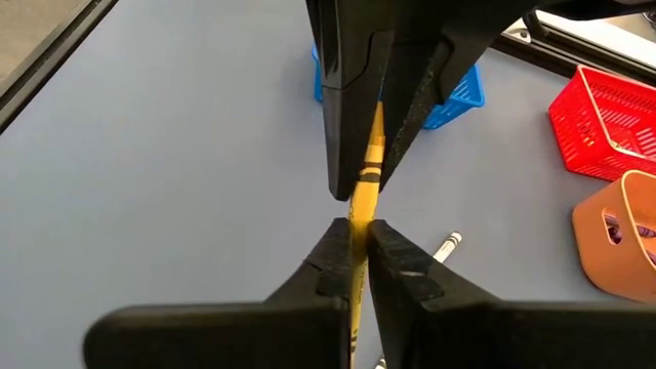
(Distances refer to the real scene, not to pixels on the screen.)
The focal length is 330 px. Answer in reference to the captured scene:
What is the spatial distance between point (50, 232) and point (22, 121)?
8.9 cm

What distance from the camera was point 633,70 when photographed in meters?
0.49

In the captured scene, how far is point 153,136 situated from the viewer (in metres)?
0.25

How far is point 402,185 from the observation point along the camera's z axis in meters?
0.29

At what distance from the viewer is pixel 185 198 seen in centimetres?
23.6

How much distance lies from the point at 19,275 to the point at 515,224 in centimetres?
36.8

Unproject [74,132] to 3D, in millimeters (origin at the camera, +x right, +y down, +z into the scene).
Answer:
(-181, -36, 237)

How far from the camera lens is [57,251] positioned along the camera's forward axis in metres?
0.20

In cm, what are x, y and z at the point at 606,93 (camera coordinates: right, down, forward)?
(32.3, -10.2, 38.2)

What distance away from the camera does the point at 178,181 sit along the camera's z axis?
241 mm

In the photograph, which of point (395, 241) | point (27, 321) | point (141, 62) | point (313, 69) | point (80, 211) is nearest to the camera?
point (395, 241)

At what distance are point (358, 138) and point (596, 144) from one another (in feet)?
1.12

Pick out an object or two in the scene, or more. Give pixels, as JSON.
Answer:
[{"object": "blue tray", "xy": [463, 91]}]

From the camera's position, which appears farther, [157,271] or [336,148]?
[157,271]

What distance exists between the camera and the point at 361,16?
83 millimetres

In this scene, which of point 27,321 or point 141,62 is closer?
point 27,321

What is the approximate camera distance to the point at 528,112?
390 mm

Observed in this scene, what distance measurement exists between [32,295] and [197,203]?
10.2cm
